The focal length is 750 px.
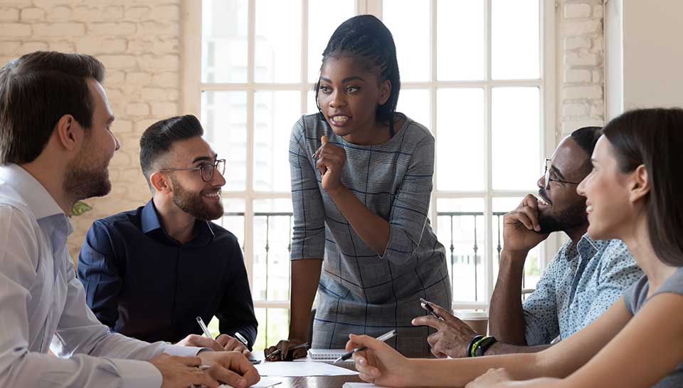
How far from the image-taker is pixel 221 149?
14.5 ft

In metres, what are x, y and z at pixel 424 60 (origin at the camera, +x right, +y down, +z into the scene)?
(0.48, -0.77, 4.32)

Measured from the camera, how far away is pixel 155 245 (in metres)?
2.32

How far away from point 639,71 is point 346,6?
5.67ft

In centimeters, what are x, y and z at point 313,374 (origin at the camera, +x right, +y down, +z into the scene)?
(-6, 37, 156)

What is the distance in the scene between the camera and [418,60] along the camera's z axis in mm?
4320

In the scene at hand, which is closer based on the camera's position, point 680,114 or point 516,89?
point 680,114

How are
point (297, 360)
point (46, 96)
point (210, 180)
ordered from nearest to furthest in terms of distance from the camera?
point (46, 96), point (297, 360), point (210, 180)

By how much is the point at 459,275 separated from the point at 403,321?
256 cm

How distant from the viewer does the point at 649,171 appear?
122cm

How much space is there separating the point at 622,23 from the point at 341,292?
6.97ft

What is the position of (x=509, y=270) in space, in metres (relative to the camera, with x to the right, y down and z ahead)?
(0.48, 0.22, 2.16)

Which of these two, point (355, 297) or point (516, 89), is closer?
point (355, 297)

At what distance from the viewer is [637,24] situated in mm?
3398

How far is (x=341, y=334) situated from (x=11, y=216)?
3.34 ft

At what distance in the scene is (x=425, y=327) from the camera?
207 cm

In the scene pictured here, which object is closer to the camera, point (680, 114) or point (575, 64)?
point (680, 114)

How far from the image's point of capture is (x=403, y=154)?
2072mm

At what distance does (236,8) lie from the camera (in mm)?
4473

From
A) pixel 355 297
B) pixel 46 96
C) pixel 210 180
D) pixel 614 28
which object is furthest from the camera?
pixel 614 28

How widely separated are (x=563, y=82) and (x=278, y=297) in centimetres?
206

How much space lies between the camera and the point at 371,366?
1.47 m

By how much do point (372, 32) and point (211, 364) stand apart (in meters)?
1.00
